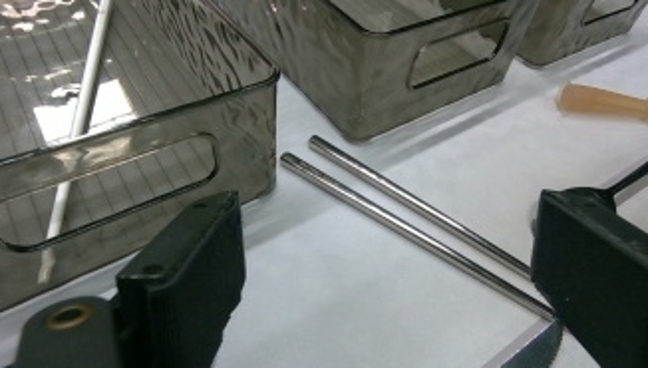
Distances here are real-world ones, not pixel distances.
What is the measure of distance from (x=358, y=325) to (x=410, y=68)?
0.14m

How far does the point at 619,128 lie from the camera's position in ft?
0.98

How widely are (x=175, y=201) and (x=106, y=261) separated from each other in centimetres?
4.2

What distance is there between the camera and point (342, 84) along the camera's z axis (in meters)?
0.25

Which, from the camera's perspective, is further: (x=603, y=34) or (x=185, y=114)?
(x=603, y=34)

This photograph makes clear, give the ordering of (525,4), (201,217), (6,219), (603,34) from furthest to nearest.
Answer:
(603,34) > (525,4) > (6,219) > (201,217)

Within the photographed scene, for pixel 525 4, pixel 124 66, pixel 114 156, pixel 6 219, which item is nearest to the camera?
pixel 114 156

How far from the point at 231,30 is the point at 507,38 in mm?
184

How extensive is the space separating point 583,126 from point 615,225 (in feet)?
0.86

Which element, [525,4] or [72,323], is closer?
[72,323]

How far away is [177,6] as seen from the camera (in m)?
0.27

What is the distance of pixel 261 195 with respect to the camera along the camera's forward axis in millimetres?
235

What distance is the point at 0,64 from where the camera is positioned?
0.29m

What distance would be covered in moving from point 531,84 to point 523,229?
148 millimetres

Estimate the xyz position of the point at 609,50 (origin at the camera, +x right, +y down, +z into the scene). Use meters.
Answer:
(0.258, -0.121, 0.371)

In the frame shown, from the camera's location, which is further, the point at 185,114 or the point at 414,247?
the point at 414,247

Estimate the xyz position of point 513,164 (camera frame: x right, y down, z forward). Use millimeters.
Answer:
(122, -13, 268)

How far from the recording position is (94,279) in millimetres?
200

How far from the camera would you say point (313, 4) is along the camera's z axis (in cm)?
24.2

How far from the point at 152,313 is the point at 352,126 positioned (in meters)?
0.21

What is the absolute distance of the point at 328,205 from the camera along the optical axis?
23.7 cm

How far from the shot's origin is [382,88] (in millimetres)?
242

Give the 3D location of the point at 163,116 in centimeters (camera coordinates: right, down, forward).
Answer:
(-5.9, -2.5, 16.5)
